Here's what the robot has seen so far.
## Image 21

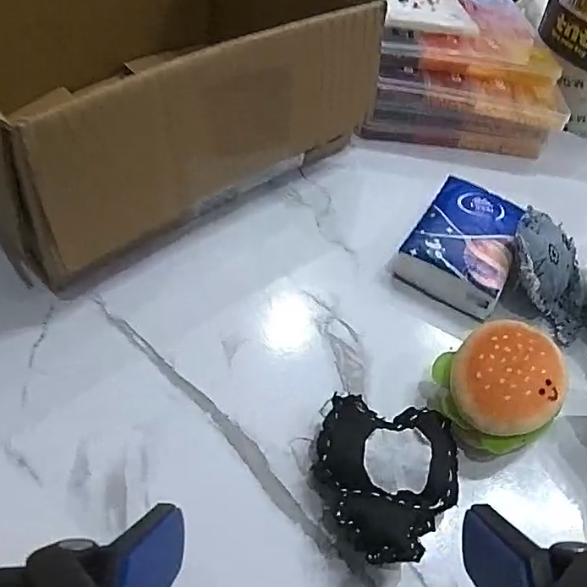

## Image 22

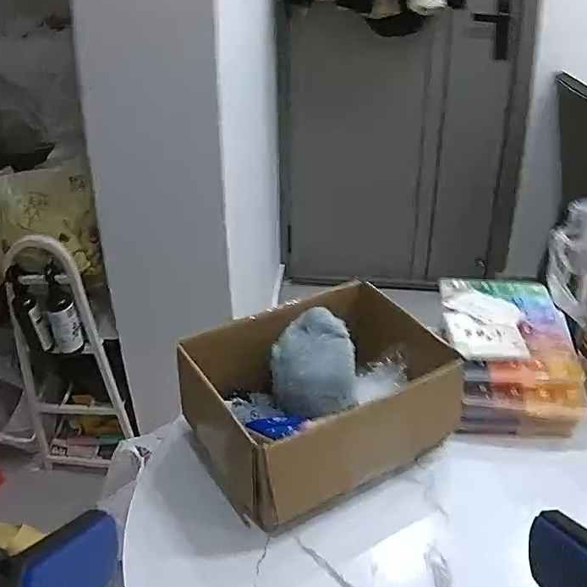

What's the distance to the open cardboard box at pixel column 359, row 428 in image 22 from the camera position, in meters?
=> 0.483
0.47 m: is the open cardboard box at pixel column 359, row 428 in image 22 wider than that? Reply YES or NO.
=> NO
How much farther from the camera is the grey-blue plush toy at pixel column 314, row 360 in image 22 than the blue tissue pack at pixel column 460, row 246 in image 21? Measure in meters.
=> 0.249
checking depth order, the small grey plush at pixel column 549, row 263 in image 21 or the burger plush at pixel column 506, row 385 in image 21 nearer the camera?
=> burger plush
